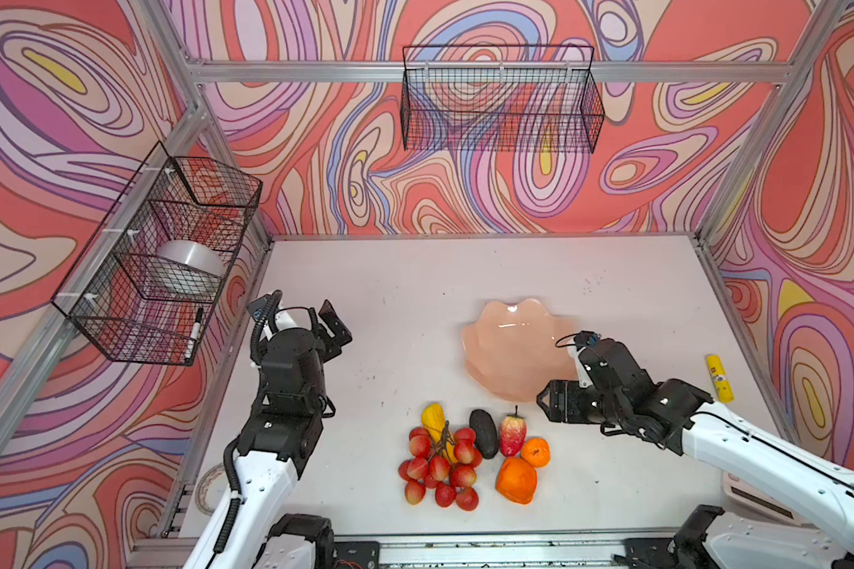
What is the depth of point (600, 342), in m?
0.671
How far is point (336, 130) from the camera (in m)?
1.044
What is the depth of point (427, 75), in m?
0.908
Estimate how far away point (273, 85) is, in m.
0.962
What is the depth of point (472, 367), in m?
0.946
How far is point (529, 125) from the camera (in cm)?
104.6
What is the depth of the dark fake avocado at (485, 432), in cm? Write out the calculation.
Opposite edges: (477, 408), (493, 456)
Real size ≈ 9.0 cm
Size in pixels = √((493 - 477)² + (456 - 408)²) = 51 px
Focal length ≈ 460 px
Distance = focal length × real size / size in pixels = 460 × 9.0 / 51 = 81.2 cm
